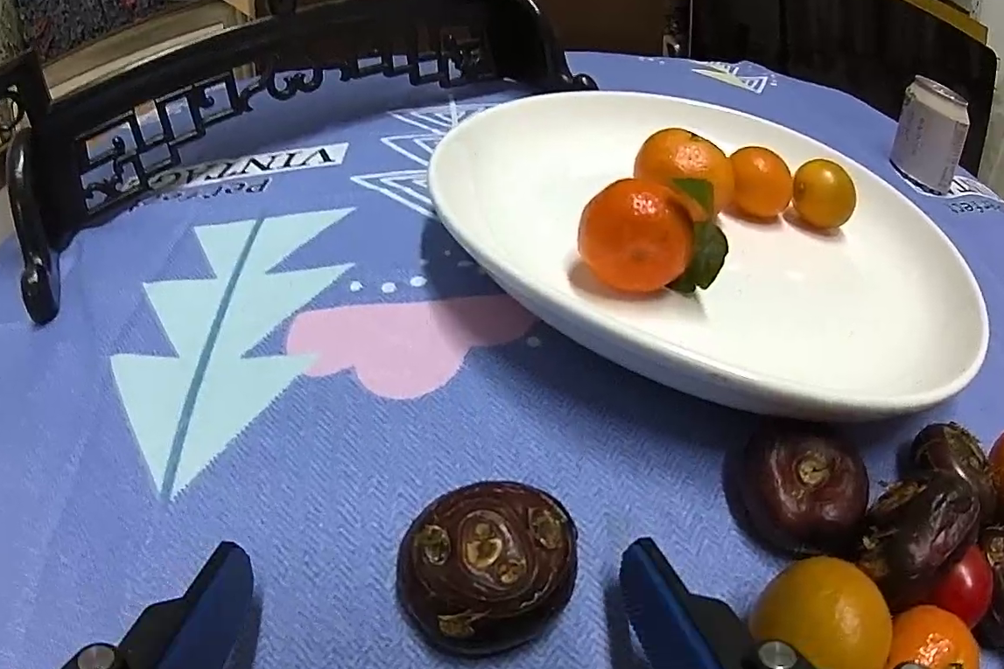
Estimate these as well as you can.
Estimate the dark brown fruit at (x=488, y=560)'s real width, not how big it looks in the image. In centimetres, please. No need to be exact. Digits only.
4
Tell me the distance from the viewpoint to the dark brown fruit at (x=488, y=560). In centimetres, please. No need to be exact. Digits only.
11
From the camera, how far is the white plate at (x=867, y=320) (centimetres)? No need to be exact. Digits only.
17
